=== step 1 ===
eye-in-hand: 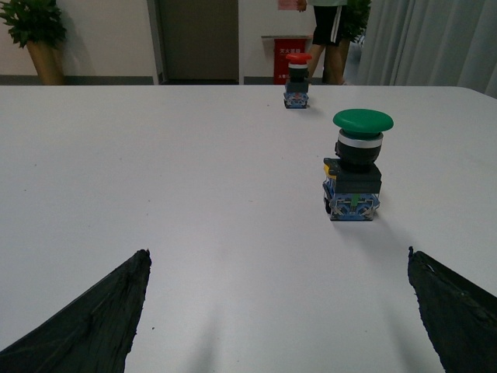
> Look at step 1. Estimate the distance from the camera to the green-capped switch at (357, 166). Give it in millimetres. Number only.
220
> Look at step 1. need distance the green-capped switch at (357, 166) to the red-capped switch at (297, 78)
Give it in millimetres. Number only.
285
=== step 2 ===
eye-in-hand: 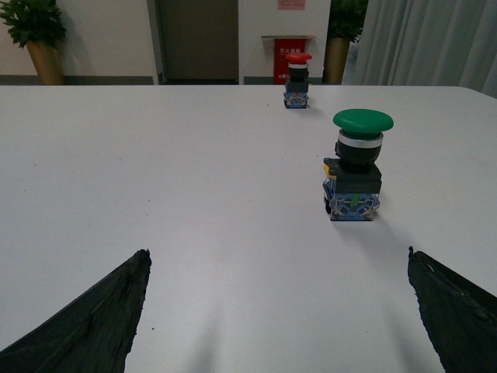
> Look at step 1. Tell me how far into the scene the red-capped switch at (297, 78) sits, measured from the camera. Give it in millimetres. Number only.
461
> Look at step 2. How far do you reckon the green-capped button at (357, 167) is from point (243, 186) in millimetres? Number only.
109
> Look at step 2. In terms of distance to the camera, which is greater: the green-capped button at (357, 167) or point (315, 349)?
green-capped button at (357, 167)
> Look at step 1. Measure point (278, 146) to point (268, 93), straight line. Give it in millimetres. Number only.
233
